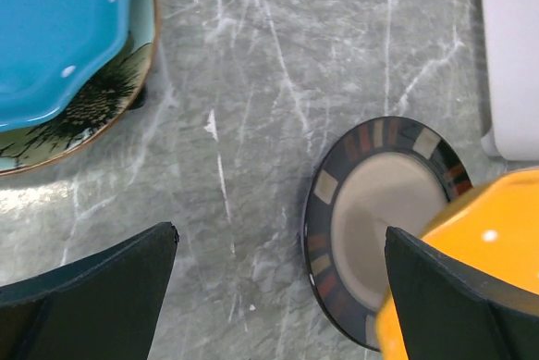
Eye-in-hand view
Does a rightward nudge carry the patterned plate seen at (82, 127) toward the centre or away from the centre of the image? Toward the centre.
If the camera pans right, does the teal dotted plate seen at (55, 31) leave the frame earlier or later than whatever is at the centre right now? Earlier.
